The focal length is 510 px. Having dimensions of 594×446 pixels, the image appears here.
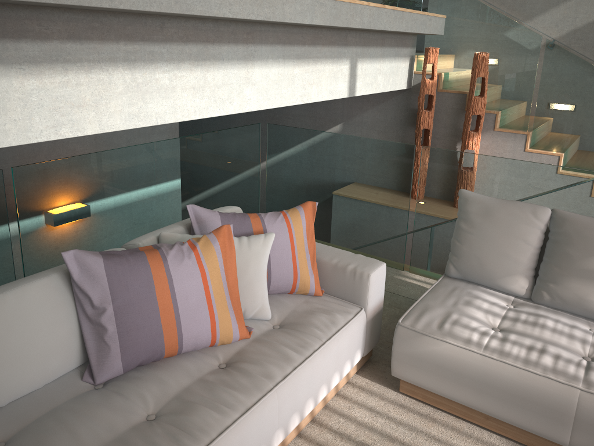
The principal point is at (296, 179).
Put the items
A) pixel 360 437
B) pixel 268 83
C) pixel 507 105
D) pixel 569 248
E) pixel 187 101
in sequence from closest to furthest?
pixel 360 437, pixel 569 248, pixel 187 101, pixel 268 83, pixel 507 105

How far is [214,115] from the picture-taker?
3.15 meters

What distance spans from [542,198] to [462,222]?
0.75 metres

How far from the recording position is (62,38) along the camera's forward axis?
89.1 inches

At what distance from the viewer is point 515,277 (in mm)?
2707

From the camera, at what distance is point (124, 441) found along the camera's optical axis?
166 centimetres

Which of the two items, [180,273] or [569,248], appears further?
[569,248]

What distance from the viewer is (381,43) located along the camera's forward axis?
4.87 m

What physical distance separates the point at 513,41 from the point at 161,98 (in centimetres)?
383

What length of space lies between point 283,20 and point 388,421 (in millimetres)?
2244

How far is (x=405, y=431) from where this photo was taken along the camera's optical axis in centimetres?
230

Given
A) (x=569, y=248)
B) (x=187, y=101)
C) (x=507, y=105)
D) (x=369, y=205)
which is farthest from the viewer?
(x=507, y=105)

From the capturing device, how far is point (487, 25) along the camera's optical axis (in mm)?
5211

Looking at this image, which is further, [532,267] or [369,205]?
[369,205]

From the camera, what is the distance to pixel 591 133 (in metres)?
4.88

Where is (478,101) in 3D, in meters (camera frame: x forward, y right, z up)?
(5.14, 1.82, 0.79)

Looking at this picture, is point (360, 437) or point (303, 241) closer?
point (360, 437)

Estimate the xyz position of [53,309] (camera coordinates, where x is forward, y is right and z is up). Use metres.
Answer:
(1.96, -0.93, -0.49)

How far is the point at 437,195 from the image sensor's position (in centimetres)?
364

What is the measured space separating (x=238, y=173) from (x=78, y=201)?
1.46m

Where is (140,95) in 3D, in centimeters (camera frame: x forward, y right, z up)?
(266, -81, 44)

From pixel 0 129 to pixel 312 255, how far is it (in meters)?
1.53

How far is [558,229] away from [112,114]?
2.33 m
